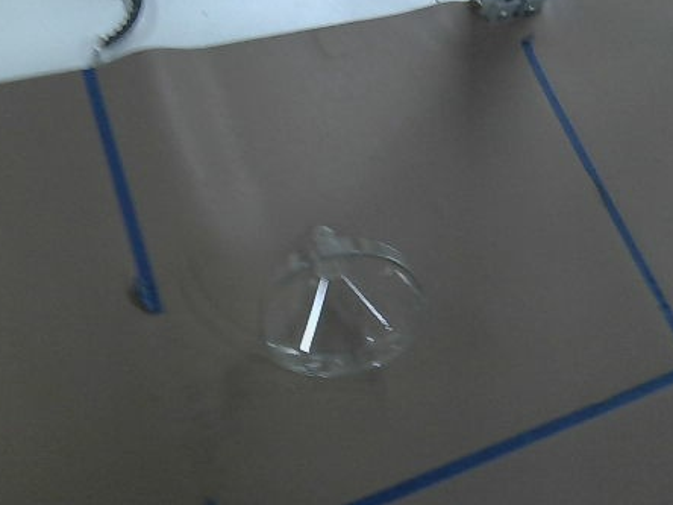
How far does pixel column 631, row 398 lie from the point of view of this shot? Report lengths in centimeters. 57.0 cm
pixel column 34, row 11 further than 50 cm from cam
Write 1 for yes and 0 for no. 1
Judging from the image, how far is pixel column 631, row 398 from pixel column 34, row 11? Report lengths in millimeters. 656 mm
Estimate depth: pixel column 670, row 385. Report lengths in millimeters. 580 mm
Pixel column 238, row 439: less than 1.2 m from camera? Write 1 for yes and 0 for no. 1
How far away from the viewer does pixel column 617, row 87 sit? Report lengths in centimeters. 69.6 cm
